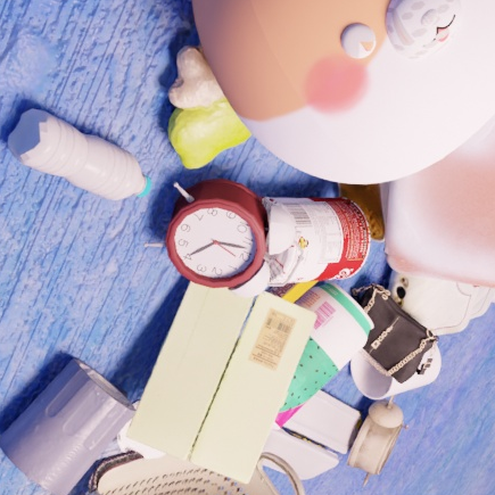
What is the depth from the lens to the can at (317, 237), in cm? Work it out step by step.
Opposite edges: (267, 240), (371, 240)
Real size across the line of sight ≈ 10.5 cm
Size in the image = 371 − 267 = 104 px
Focal length ≈ 1040 px
Depth = focal length × real size ÷ size in the image = 1040 × 10.5 ÷ 104 = 105.0 cm
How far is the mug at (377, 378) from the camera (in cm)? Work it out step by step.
Opposite edges: (351, 376), (441, 365)
Real size across the line of sight ≈ 11.5 cm
Size in the image = √((441 − 351)² + (376 − 365)²) = 91 px
Depth = focal length × real size ÷ size in the image = 1040 × 11.5 ÷ 91 = 131.4 cm
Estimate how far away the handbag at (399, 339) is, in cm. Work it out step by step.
Opposite edges: (351, 295), (426, 367)
Real size across the line of sight ≈ 12.3 cm
Size in the image = √((426 − 351)² + (367 − 295)²) = 104 px
Depth = focal length × real size ÷ size in the image = 1040 × 12.3 ÷ 104 = 123.0 cm
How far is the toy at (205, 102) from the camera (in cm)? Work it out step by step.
Opposite edges: (179, 51), (237, 145)
Real size across the line of sight ≈ 9.5 cm
Size in the image = √((237 − 179)² + (145 − 51)²) = 110 px
Depth = focal length × real size ÷ size in the image = 1040 × 9.5 ÷ 110 = 89.8 cm
